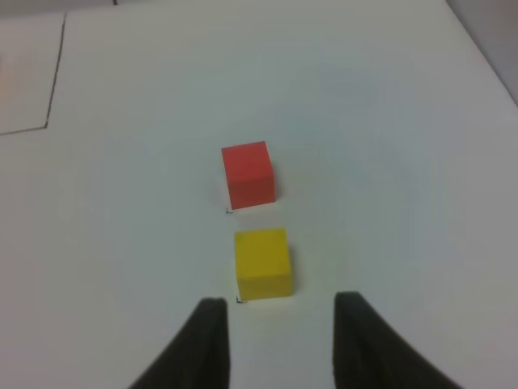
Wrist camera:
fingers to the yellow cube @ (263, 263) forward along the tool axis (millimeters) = 214
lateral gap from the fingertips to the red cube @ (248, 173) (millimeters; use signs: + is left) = +11
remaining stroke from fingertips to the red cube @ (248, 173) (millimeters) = 291
